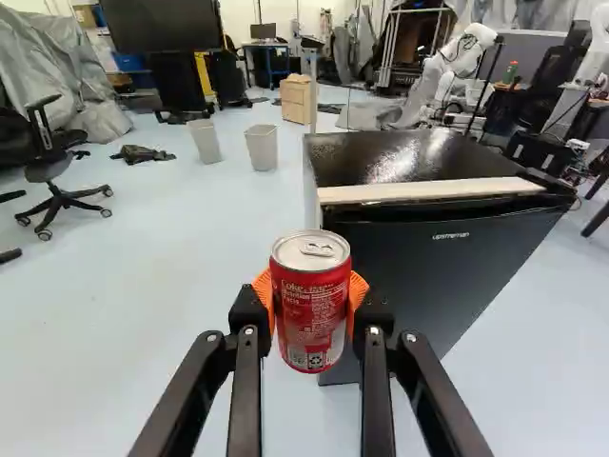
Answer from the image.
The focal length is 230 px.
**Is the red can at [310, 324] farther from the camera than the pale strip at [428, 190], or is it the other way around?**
The pale strip is the farther one.

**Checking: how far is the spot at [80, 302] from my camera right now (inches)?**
That's 44.7 inches.

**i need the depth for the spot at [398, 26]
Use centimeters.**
420.8 centimeters.

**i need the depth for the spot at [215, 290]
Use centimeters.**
Its depth is about 119.7 centimeters.

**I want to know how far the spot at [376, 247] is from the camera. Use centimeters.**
Roughly 42.2 centimeters from the viewpoint.

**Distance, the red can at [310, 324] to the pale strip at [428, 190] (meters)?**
Close to 0.369 meters.

